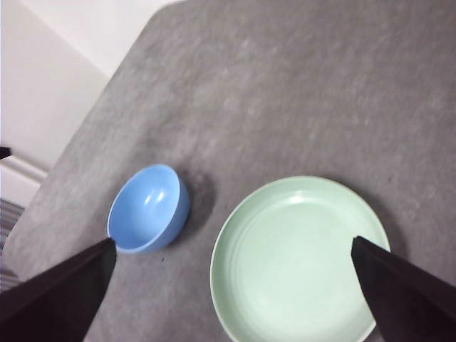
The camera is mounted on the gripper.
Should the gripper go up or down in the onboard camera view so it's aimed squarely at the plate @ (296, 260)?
down
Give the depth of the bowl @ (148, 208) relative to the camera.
51.7 cm
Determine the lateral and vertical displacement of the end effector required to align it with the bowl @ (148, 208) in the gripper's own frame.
left 13.7 cm, then down 17.2 cm
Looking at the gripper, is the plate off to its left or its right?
right
